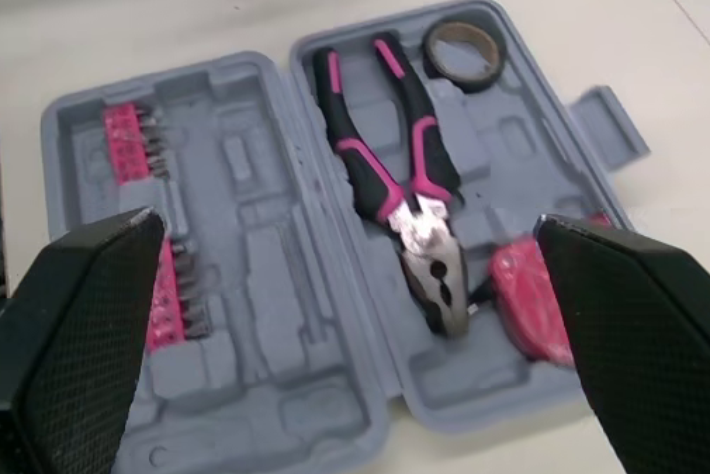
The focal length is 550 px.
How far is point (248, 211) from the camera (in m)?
0.253
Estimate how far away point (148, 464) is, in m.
0.213
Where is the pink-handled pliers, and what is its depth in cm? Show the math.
Location: (433, 263)
Opposite edges: (355, 206), (455, 168)
Size in pixels = √((455 - 355)² + (206 - 168)²) = 107 px
Real size ≈ 4.8 cm
Distance from the camera = focal length × real size / size in pixels = 550 × 4.8 / 107 = 24.7 cm
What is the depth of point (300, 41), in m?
0.278
